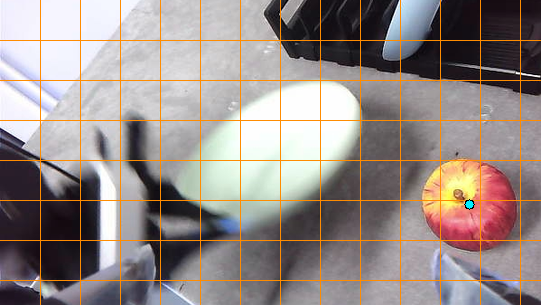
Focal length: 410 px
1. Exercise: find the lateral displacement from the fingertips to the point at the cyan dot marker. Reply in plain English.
Close to 13.1 cm to the right.
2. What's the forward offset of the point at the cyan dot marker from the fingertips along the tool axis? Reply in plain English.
About 16.6 cm along the axis.
